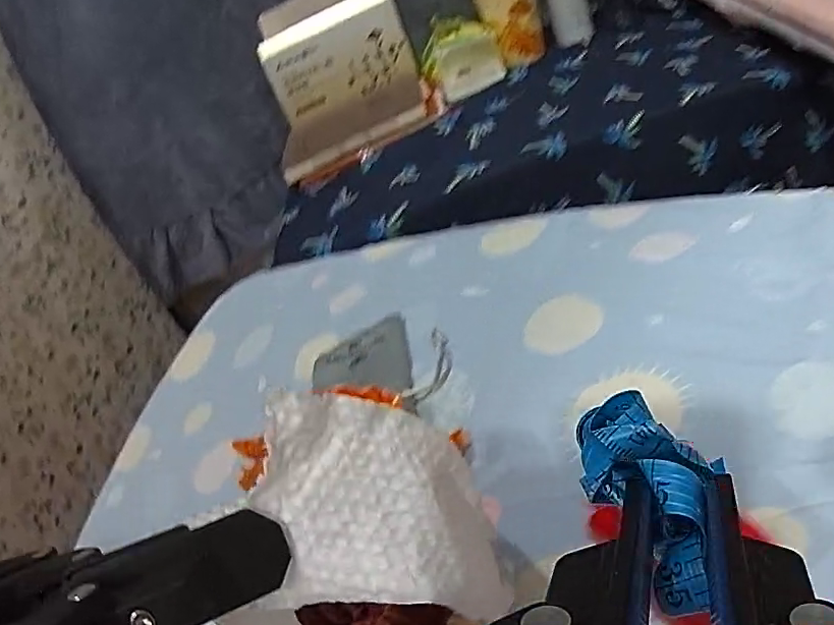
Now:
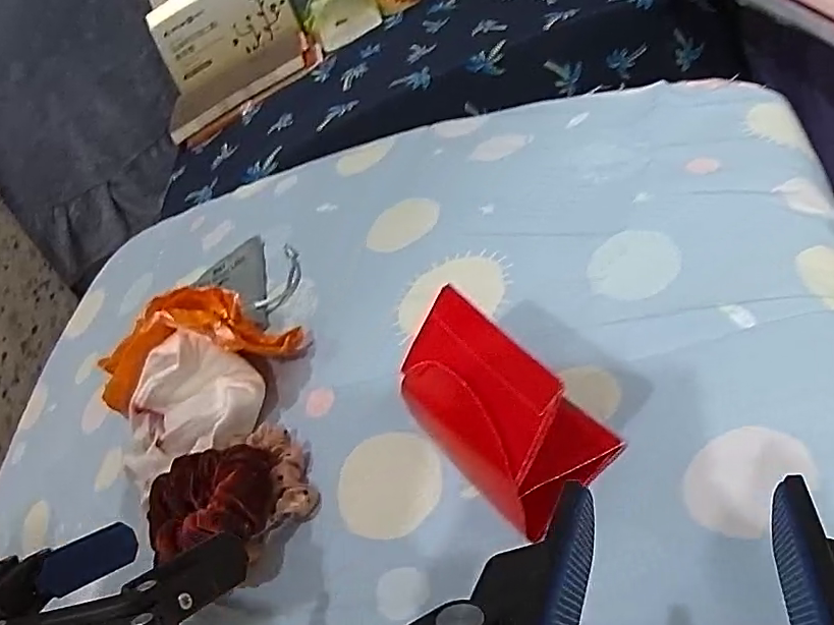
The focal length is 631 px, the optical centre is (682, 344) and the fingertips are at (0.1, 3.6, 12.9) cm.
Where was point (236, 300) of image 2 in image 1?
[397, 402]
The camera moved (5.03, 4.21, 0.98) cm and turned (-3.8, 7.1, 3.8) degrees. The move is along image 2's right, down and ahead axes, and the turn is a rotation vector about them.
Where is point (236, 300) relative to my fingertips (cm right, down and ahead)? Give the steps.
In image 1: (397, 402)
Lens distortion: too large to triangulate
Depth by eye: about 25.4 cm
Right of the camera: about -22.0 cm
Down from the camera: about -2.2 cm
From the fingertips = (right, down, depth) - fingertips = (-22.0, -2.2, 25.4) - (0.1, 3.6, 12.9) = (-22.1, -5.8, 12.5) cm
Would closing now pinch that exact spot? no
